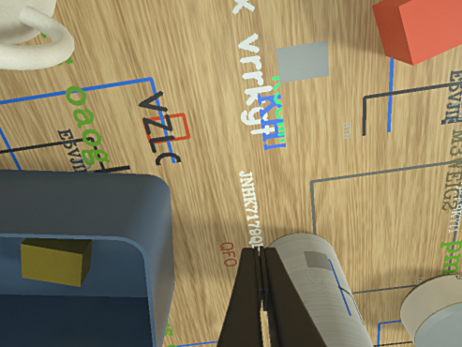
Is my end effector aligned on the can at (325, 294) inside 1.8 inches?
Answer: No
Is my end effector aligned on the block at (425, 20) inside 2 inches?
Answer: No
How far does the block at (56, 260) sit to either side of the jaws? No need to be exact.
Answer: 6 inches left, roughly.
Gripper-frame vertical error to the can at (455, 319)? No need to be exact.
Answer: Offset is 6 inches down.
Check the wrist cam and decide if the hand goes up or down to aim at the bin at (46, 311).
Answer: It's down.
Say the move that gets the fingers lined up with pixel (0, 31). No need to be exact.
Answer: Shift it 5 inches left and 3 inches up.
